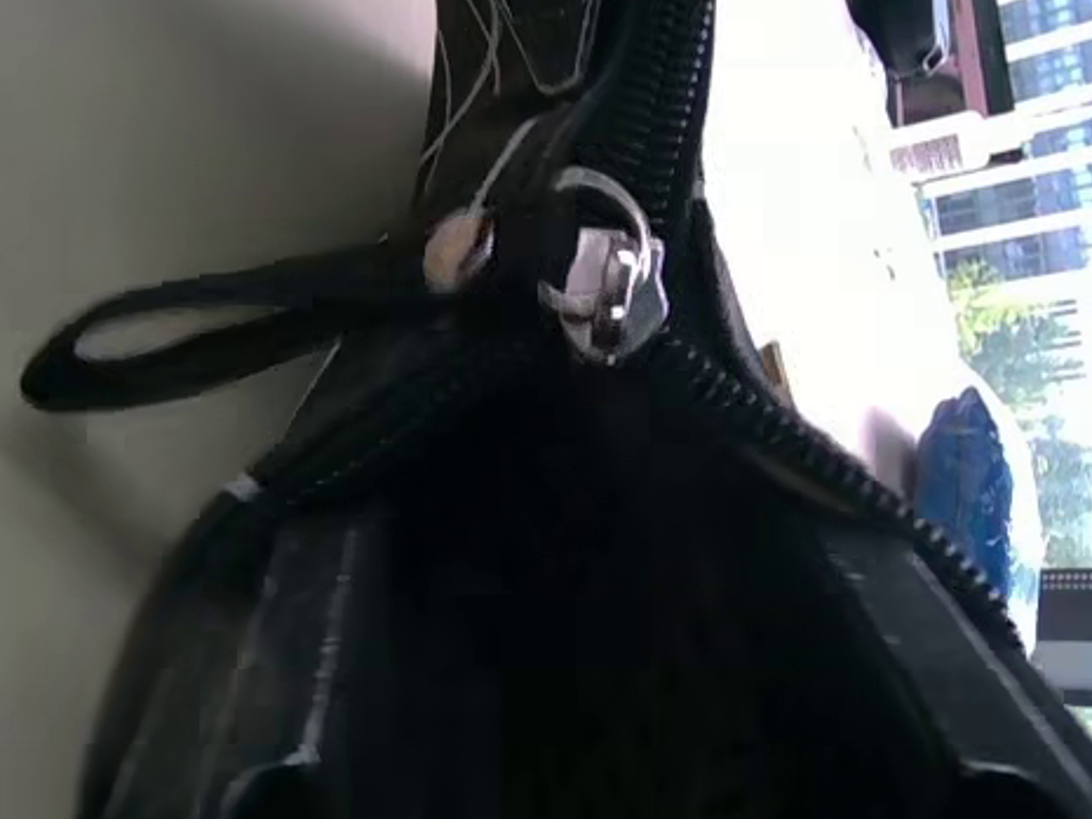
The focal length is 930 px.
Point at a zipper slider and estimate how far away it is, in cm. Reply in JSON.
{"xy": [611, 299], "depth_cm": 7.4}
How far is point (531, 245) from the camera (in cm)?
7.8
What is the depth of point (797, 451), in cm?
7.1
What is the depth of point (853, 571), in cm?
6.4
